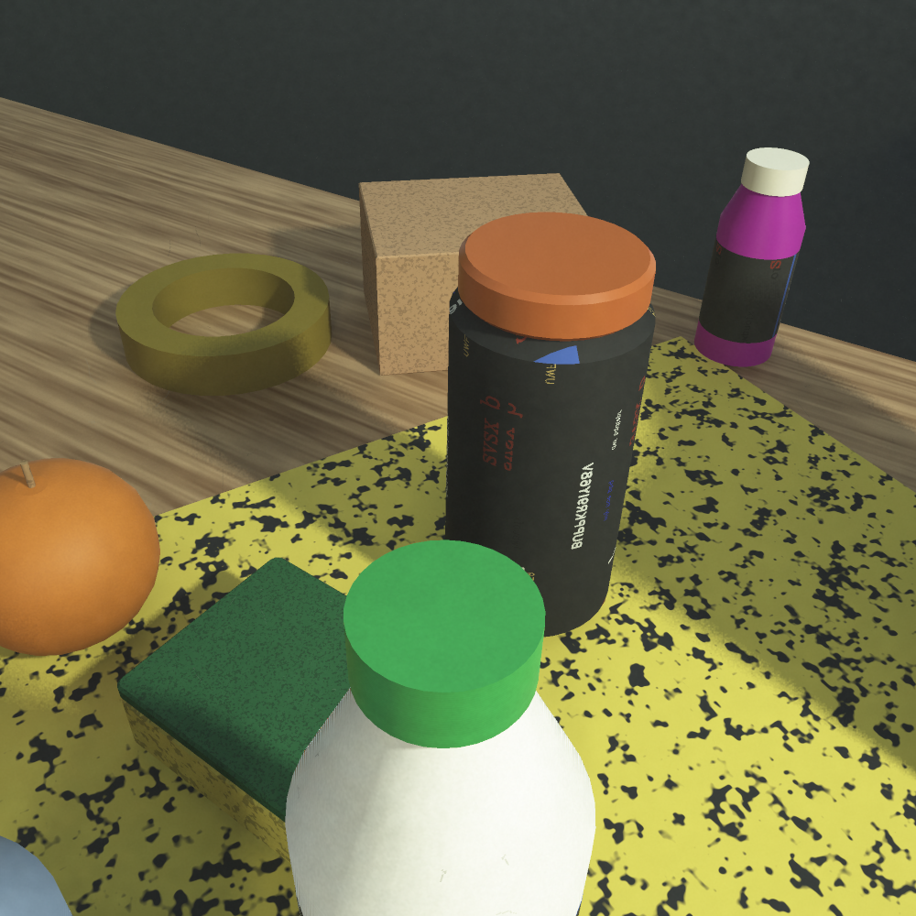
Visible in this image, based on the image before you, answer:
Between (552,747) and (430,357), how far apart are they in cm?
35.3

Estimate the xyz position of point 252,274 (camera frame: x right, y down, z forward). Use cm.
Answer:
(-11.9, -10.6, 53.7)

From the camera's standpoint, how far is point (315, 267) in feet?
1.94

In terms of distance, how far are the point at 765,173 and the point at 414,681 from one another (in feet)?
1.29

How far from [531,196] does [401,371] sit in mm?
122

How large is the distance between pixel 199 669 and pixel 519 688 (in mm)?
194

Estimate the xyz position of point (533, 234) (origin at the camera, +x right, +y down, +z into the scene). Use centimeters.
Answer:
(2.4, -7.1, 29.2)

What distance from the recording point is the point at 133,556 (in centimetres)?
32.2

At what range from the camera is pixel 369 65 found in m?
2.97

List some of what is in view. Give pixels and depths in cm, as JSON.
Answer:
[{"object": "bottle", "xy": [753, 260], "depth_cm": 46.8}]

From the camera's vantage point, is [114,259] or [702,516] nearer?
[702,516]

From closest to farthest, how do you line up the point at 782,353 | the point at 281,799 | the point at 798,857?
the point at 281,799 < the point at 798,857 < the point at 782,353

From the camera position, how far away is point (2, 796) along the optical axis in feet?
0.98

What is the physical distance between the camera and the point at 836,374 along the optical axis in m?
0.51

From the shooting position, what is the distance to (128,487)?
0.34 m

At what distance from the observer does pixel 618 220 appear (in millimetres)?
2087

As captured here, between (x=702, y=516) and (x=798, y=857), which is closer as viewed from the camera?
(x=798, y=857)

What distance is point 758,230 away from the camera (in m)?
0.46
